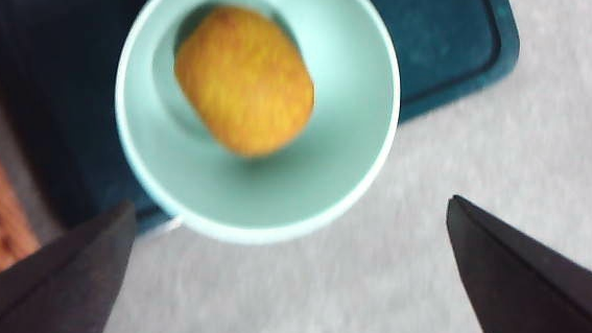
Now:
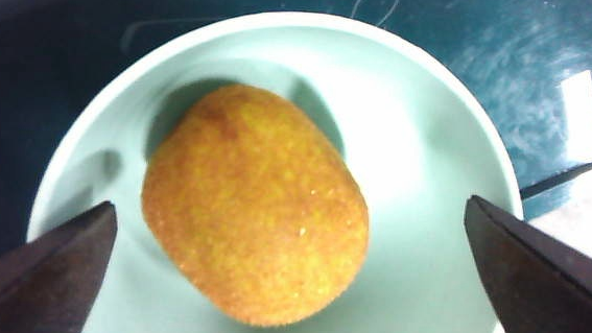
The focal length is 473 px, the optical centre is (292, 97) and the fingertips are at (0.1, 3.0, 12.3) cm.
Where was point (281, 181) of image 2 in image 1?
[260, 55]
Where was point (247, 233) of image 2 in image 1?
[240, 84]
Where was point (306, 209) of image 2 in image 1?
[275, 73]
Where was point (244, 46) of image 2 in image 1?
out of view
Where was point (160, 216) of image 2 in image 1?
[188, 74]
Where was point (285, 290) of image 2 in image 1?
[262, 123]
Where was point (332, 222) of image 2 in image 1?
[291, 83]
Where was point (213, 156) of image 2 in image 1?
[221, 37]
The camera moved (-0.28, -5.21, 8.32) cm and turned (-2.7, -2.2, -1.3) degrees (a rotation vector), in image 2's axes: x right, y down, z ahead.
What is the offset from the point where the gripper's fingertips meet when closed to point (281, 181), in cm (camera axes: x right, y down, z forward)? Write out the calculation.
Same point in image 1: (260, 55)
Lens distortion: small
Without the rotation = (260, 55) rotated by (2.7, 2.2, 1.3) degrees = (279, 32)
Disparity in y = 32 - 181 = -149 px
Pixels from centre = 32 - 97 = -65 px
Depth = (focal length × move down - pixels from centre × move ahead) / disparity = (473 × (-5.21) - (-65) × 8.32) / (-149) = (-2464.33 - (-540.8)) / (-149) = -1923.53 / (-149) = 12.9 cm
Right of the camera = (x - centre x) × depth / focal length = (281 - 292) × 12.9 / 473 = -0.3 cm
Down from the camera = (y - centre y) × depth / focal length = (181 - 97) × 12.9 / 473 = 2.3 cm
From the fingertips = (right, down, depth) - fingertips = (-0.3, 2.3, 12.9) - (0.1, 3.0, 12.3) = (-0.4, -0.7, 0.6) cm
Between the fingers? maybe
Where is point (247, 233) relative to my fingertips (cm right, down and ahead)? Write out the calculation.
Same point in image 1: (240, 84)
Lens distortion: small
Without the rotation = (240, 84) rotated by (2.7, 2.2, 1.3) degrees = (259, 61)
Disparity in y = 61 - 233 = -172 px
Pixels from centre = 61 - 97 = -36 px
Depth = (focal length × move down - pixels from centre × move ahead) / disparity = (473 × (-5.21) - (-36) × 8.32) / (-172) = (-2464.33 - (-299.52)) / (-172) = -2164.81 / (-172) = 12.6 cm
Right of the camera = (x - centre x) × depth / focal length = (247 - 292) × 12.6 / 473 = -1.2 cm
Down from the camera = (y - centre y) × depth / focal length = (233 - 97) × 12.6 / 473 = 3.6 cm
From the fingertips = (right, down, depth) - fingertips = (-1.2, 3.6, 12.6) - (0.1, 3.0, 12.3) = (-1.3, 0.6, 0.3) cm
Between the fingers? yes
